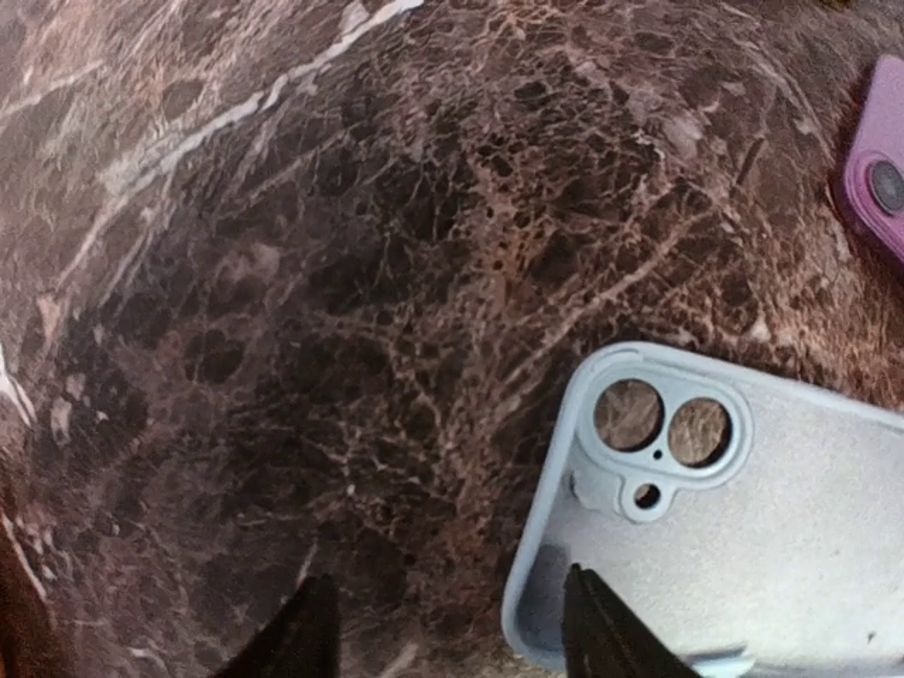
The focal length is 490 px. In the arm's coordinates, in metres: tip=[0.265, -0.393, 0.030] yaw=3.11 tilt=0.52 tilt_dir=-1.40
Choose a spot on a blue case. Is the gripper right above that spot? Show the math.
Blue case: at (750, 565)
Spot straight below the gripper: (457, 577)
Gap right in the image: about 0.073 m
Gap up in the image: about -0.003 m
Image right, in the arm's axes = (cos(yaw), sin(yaw)) = (cos(3.11), sin(3.11)) = (-1.000, 0.032)
Image up, in the arm's axes = (-sin(yaw), cos(yaw)) = (-0.032, -1.000)
Move = gap right * image right + gap up * image up = 0.073 * (-1.000, 0.032) + (-0.003) * (-0.032, -1.000) = (-0.073, 0.005) m
Target = tip + move = (0.265, -0.393) + (-0.073, 0.005) = (0.192, -0.388) m
Distance to move = sqrt((-0.073)^2 + 0.005^2) = 0.073 m
Lined up (within 0.02 m)? 0.073 >= 0.02, so no
